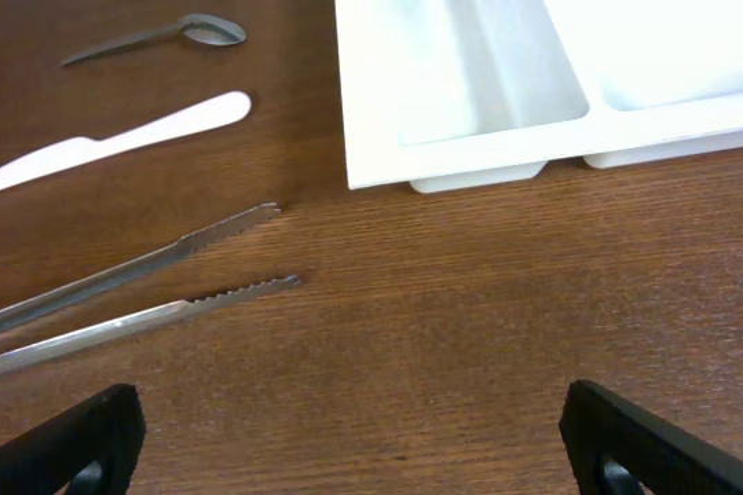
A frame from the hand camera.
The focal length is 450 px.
Q1. From the gripper's perspective, how far above or below its aim is the spoon at (213, 32)? Use mm. Tell me briefly.
A1. Target offset 72 millimetres up.

Q2. Is the white plastic knife at (218, 112) on the gripper's line, within 50 millimetres? Yes or no?
A2. no

Q3. How long is a straight line from the fingertips to the thin metal utensil at (138, 322)? Use mm. Tell me briefly.
A3. approx 146 millimetres

Q4. Looking at the image, does the spoon at (213, 32) sit to the right of the end effector? Yes or no?
A4. no

